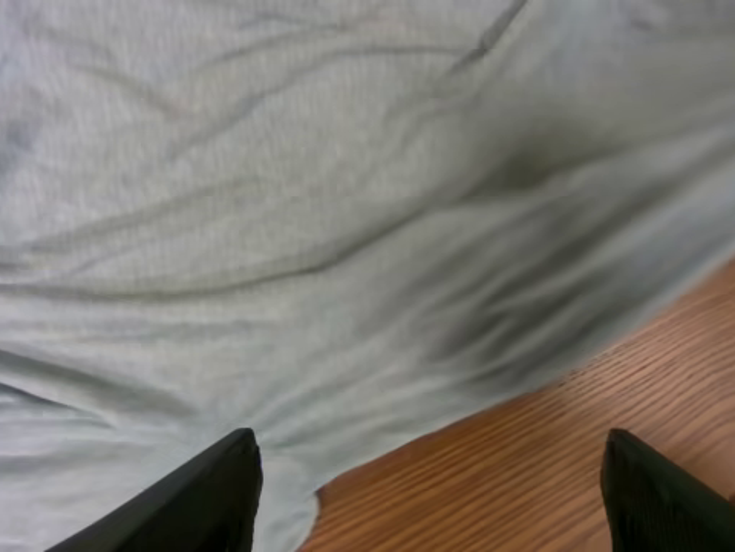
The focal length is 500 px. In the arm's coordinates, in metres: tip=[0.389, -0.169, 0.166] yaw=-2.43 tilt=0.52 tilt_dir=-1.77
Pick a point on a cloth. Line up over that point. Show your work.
Cloth: at (320, 212)
Where the gripper would land: (291, 295)
Gap right in the picture ≈ 0.016 m
Gap up in the picture ≈ 0.042 m
Picture right, in the arm's axes = (cos(yaw), sin(yaw)) = (cos(-2.43), sin(-2.43)) = (-0.757, -0.653)
Picture up, in the arm's axes = (-sin(yaw), cos(yaw)) = (0.653, -0.757)
Move = gap right × picture right + gap up × picture up = 0.016 × (-0.757, -0.653) + 0.042 × (0.653, -0.757) = (0.015, -0.042) m
Goal = tip + move = (0.389, -0.169) + (0.015, -0.042) = (0.404, -0.211) m
Length of the move = √(0.015² + (-0.042)²) = 0.045 m
Lined up to begin with (within 0.02 m)? 0.045 ≥ 0.02, so no
